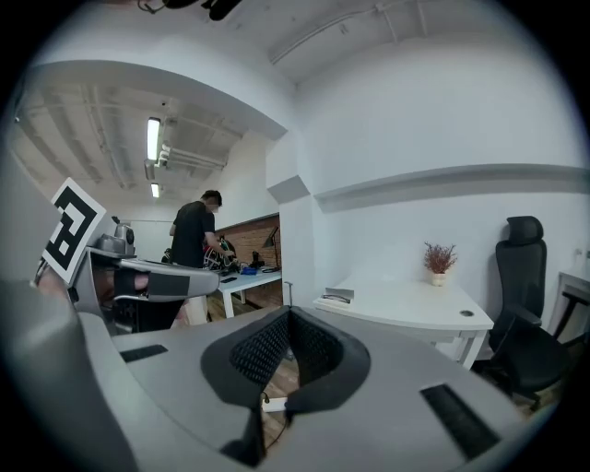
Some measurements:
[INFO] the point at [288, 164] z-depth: 1.14 m
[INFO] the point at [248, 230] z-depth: 2.17 m
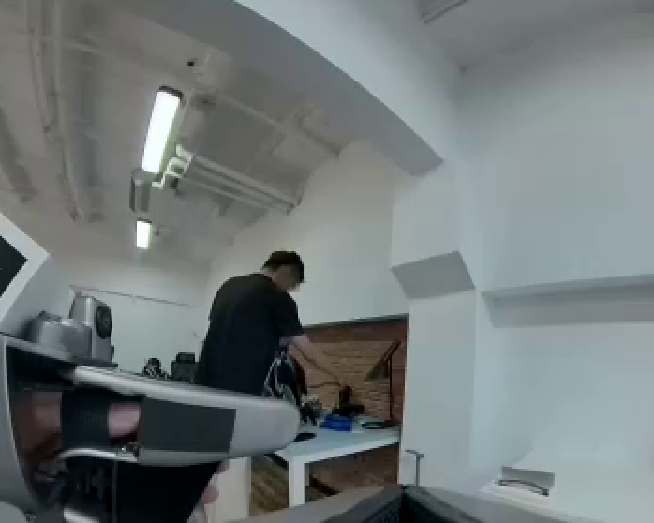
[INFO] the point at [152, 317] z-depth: 5.03 m
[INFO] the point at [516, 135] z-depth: 1.26 m
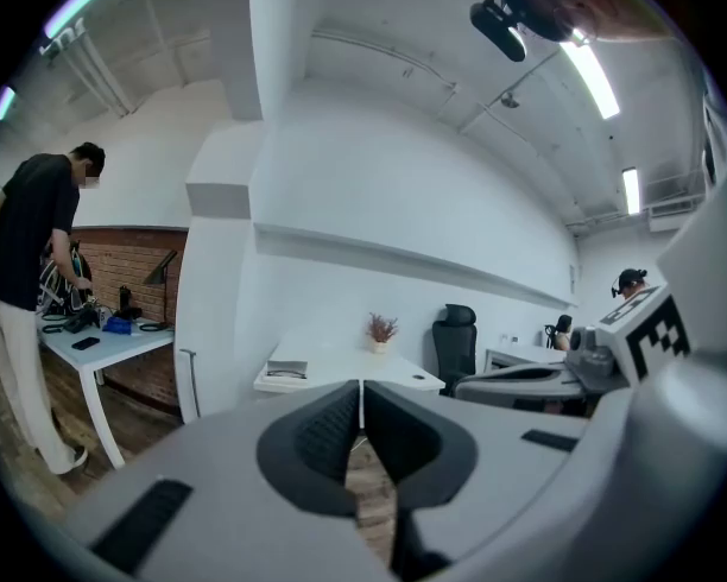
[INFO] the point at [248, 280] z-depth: 1.00 m
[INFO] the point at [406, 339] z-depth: 1.34 m
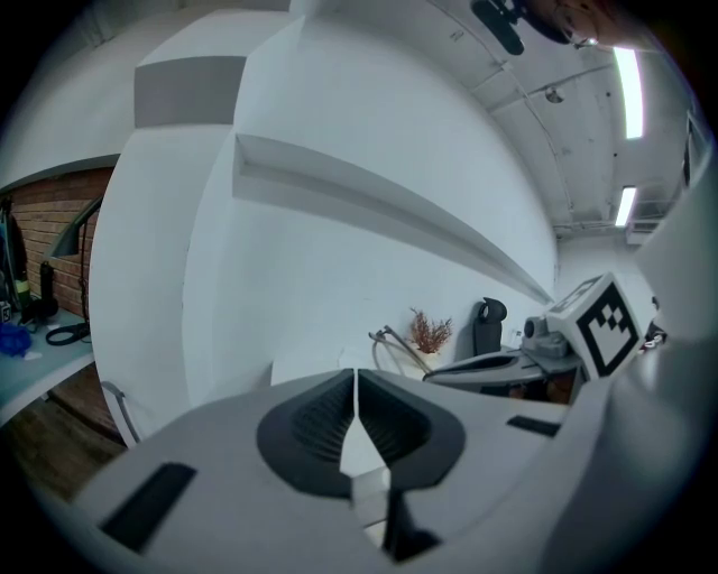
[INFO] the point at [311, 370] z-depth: 0.56 m
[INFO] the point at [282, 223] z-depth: 0.55 m
